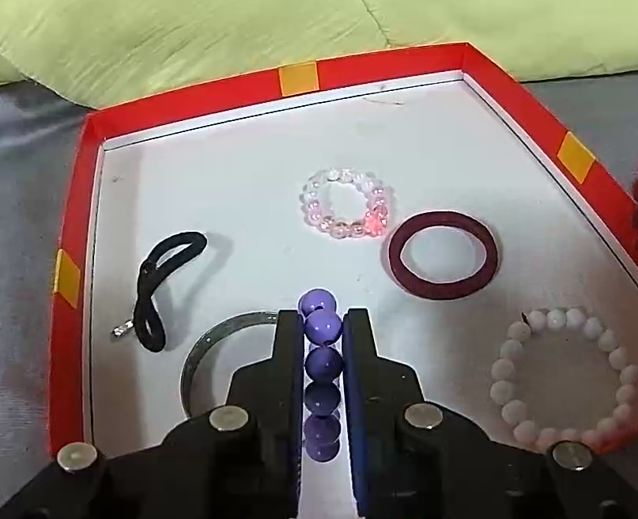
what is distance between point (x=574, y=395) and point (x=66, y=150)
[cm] approx. 34.0 cm
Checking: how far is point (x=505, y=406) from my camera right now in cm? approx. 17.0 cm
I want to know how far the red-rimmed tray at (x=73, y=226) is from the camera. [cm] approx. 22.2 cm
